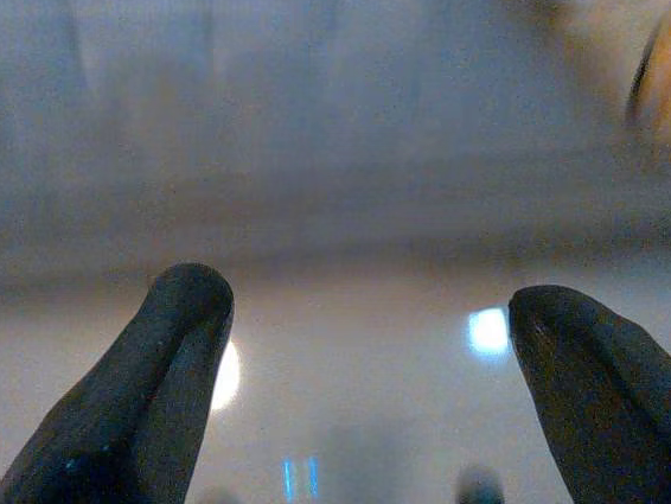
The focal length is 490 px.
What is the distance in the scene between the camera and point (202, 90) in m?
0.287

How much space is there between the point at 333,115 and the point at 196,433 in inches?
10.94

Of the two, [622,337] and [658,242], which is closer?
[622,337]

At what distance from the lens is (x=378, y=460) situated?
65.0 cm

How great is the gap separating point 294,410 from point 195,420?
0.606 meters

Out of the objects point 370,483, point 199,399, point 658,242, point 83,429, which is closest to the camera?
point 83,429

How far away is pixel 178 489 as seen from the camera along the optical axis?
0.075 metres

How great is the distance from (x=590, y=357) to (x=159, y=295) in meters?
0.072

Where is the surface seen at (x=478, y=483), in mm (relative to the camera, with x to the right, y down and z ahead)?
(194, 314, 654)

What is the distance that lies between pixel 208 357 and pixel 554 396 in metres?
0.064

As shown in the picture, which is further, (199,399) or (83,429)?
(199,399)

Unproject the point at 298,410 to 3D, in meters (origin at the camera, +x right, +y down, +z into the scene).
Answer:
(-0.051, 0.217, 0.659)

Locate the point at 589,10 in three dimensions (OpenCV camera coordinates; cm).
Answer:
(13.2, -12.5, 25.3)

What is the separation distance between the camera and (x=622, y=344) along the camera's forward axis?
75 millimetres

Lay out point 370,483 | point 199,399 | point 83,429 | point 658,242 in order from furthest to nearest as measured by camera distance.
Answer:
point 658,242
point 370,483
point 199,399
point 83,429

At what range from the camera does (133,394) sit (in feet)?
0.206

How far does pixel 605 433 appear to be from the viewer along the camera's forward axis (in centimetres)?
7.2

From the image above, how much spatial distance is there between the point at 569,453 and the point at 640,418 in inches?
0.86

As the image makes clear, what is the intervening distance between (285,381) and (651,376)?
2.074 ft

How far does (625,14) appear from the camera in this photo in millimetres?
248

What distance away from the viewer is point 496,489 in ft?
2.140

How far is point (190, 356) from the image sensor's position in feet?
0.255

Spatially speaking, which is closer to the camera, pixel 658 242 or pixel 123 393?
pixel 123 393
